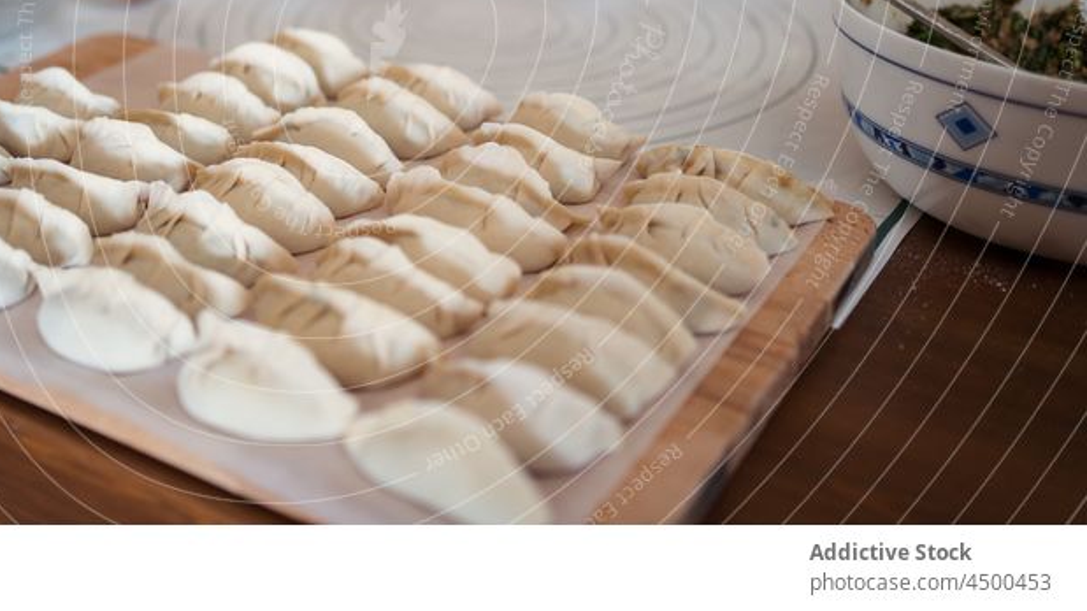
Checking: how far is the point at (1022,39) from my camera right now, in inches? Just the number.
33.9
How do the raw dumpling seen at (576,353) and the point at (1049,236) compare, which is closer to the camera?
raw dumpling seen at (576,353)
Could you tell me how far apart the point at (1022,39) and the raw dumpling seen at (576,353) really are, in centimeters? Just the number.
34.3
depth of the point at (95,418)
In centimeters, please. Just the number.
67.9
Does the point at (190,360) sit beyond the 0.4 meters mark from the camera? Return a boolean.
True
